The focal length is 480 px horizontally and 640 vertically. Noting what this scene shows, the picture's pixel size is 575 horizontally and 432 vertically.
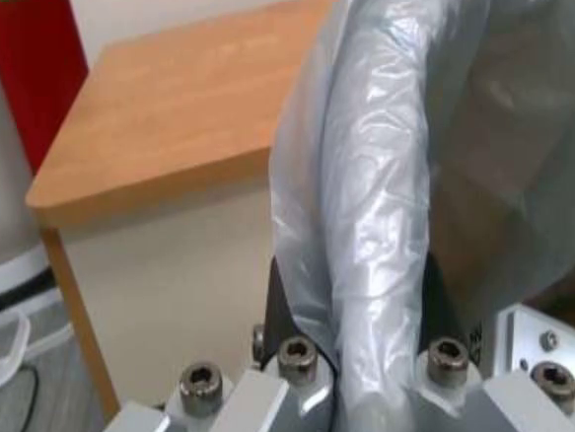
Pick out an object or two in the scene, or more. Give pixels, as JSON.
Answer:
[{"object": "bag", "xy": [380, 200]}]

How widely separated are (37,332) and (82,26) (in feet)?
1.79

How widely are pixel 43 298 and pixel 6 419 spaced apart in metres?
0.24

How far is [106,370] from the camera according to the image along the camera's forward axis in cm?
38.4

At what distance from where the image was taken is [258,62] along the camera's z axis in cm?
44.5

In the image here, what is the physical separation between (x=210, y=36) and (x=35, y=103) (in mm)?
396

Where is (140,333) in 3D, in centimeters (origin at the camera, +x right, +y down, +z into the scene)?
(-11.4, 6.9, 37.5)

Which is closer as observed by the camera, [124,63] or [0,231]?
[124,63]

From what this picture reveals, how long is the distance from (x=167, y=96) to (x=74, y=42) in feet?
1.36

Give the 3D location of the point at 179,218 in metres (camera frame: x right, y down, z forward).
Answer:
(-0.075, 0.001, 0.341)

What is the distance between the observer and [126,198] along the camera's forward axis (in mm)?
318

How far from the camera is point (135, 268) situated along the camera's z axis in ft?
1.16

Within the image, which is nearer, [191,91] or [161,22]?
[191,91]

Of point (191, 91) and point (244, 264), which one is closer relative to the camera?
point (244, 264)

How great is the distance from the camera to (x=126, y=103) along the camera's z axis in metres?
0.43

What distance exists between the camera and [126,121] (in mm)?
396

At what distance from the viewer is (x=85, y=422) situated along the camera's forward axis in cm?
78.7

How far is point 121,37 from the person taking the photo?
62.2 centimetres
